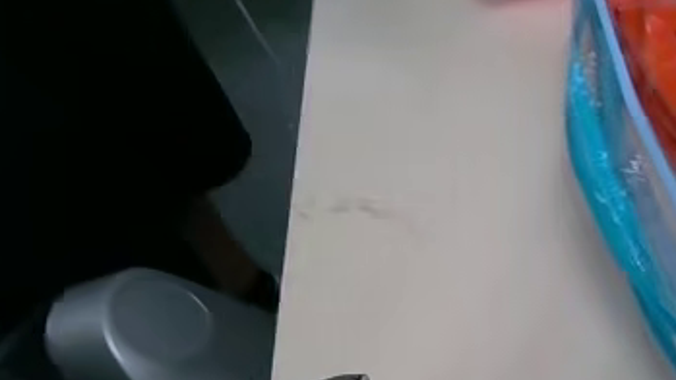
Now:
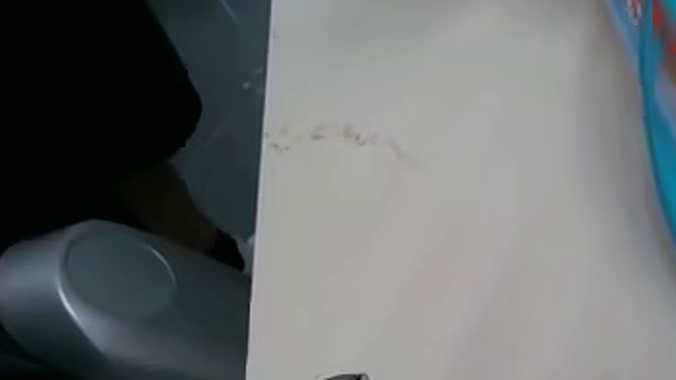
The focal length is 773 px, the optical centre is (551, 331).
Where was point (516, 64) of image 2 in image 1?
[512, 143]
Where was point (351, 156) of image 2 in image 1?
[366, 227]
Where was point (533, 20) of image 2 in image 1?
[529, 101]
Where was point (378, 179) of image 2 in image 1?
[388, 248]
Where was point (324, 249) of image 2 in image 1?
[340, 311]
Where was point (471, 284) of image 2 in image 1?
[464, 344]
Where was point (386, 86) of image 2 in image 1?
[398, 162]
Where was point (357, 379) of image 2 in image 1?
on the gripper
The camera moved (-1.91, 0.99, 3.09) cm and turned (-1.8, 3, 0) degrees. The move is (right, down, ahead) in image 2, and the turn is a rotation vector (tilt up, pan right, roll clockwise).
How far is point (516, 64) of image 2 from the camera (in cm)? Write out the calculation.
Same point in image 1: (512, 143)
Lens distortion: small
With the camera's turn undone = (512, 143) rotated by (1.8, -3, 0) degrees = (471, 116)
Parallax in y = 116 − 64 = 52 px
Pixels from centre = 116 − 331 = -215 px
Depth = (focal length × move down − pixels from centre × move ahead) / parallax = (773 × 0.99 − (-215) × 3.09) / 52 = (765.27 − (-664.35)) / 52 = 1429.62 / 52 = 27.5 cm
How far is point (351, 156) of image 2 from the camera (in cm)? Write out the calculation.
Same point in image 1: (366, 227)
Lens distortion: small
With the camera's turn undone = (366, 227) rotated by (1.8, -3, 0) degrees = (322, 201)
Parallax in y = 201 − 156 = 45 px
Pixels from centre = 201 − 331 = -130 px
Depth = (focal length × move down − pixels from centre × move ahead) / parallax = (773 × 0.99 − (-130) × 3.09) / 45 = (765.27 − (-401.7)) / 45 = 1166.97 / 45 = 25.9 cm
